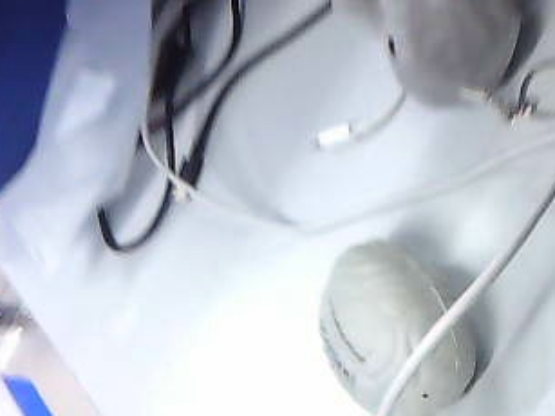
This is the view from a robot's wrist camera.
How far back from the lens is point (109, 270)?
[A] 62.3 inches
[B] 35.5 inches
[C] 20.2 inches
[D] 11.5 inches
C
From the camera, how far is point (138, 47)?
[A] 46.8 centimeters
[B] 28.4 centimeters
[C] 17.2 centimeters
A
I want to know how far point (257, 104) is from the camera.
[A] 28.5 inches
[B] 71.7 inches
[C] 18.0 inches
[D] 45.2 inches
C
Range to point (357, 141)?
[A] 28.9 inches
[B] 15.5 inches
B
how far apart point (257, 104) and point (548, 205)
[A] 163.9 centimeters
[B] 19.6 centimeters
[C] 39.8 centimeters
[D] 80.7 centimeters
B
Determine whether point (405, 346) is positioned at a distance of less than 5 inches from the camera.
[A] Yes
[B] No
B
